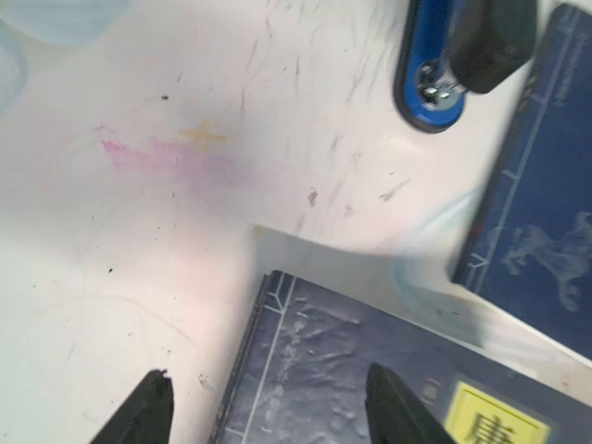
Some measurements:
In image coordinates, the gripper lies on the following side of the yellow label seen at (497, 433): left.
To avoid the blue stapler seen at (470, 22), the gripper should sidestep left.
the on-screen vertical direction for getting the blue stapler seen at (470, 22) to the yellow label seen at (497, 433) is down
